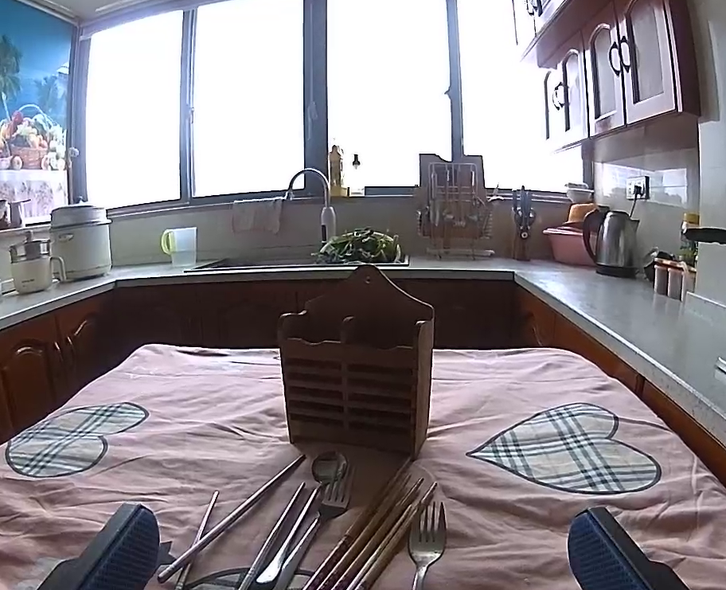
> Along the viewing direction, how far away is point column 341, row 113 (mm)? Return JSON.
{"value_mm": 2267}
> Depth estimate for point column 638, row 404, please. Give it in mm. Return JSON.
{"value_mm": 565}
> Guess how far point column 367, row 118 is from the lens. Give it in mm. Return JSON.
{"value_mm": 2261}
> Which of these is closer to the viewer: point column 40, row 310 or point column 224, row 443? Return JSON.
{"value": "point column 224, row 443"}
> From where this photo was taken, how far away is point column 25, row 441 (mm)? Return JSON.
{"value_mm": 479}
